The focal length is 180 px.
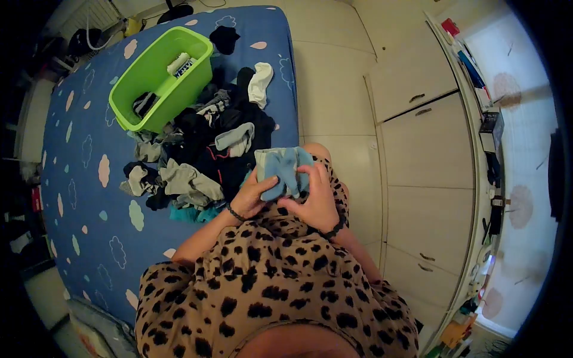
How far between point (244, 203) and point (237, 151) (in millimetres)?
187

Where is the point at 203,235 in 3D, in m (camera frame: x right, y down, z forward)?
(-0.182, 0.138, 0.373)

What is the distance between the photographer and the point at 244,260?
248mm

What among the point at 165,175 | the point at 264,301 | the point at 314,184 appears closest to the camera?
the point at 264,301

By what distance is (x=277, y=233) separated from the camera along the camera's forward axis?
398 mm

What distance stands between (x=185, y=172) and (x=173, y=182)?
5.3cm

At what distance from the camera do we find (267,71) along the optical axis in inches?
21.48

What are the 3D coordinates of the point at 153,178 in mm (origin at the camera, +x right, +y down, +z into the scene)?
(-432, 14, 498)

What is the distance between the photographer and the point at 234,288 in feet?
0.681

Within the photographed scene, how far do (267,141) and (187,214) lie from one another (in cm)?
34.3

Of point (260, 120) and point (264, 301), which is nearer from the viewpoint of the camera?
point (264, 301)

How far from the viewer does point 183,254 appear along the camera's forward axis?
1.127 ft

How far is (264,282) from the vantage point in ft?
0.747

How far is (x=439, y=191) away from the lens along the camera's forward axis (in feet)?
2.803

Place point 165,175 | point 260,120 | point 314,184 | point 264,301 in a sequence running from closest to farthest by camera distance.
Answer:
point 264,301
point 314,184
point 165,175
point 260,120

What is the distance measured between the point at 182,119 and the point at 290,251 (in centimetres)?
50.1

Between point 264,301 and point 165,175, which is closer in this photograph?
point 264,301

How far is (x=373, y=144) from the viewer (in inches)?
50.40

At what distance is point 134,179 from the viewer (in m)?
0.483

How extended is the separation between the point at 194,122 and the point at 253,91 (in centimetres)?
21.0

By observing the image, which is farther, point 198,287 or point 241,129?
point 241,129

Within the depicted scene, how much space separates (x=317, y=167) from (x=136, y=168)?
567 mm

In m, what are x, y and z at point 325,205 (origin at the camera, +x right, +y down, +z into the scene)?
(0.083, 0.062, 0.357)
